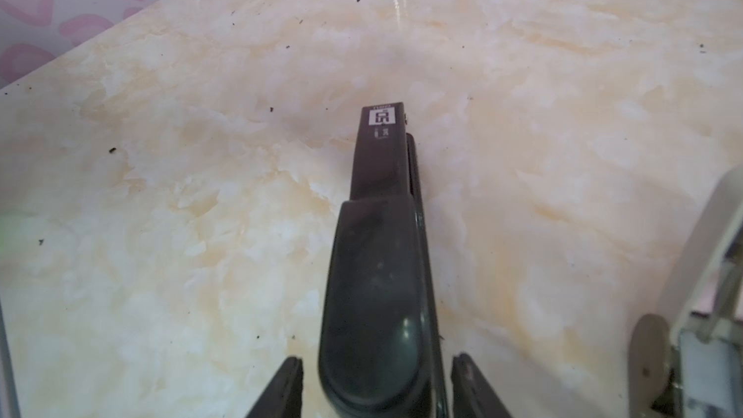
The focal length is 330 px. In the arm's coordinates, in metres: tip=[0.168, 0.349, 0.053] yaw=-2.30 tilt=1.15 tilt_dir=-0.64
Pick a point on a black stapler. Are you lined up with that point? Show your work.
Black stapler: at (381, 357)
Where the gripper would land if lowered vertically: (370, 373)
Offset right in the image ~ 0.007 m
Offset up in the image ~ 0.000 m
Image right, in the arm's axes = (cos(yaw), sin(yaw)) = (cos(-2.30), sin(-2.30)) = (-0.666, -0.746)
Image up, in the arm's axes = (-sin(yaw), cos(yaw)) = (0.746, -0.666)
Move = offset right * image right + offset up * image up = 0.007 * (-0.666, -0.746) + 0.000 * (0.746, -0.666) = (-0.005, -0.005) m
Goal = tip + move = (0.168, 0.349) + (-0.005, -0.005) = (0.163, 0.344) m
Distance to move = sqrt((-0.005)**2 + (-0.005)**2) = 0.007 m
Lined up (within 0.02 m)? 0.007 < 0.02, so yes
